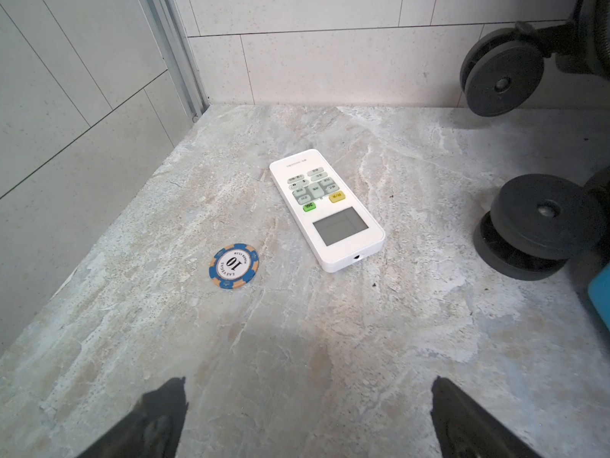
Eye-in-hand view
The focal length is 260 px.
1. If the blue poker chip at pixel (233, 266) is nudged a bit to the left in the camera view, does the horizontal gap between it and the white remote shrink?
No.
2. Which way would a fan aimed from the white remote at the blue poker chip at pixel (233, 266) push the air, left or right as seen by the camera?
Left.
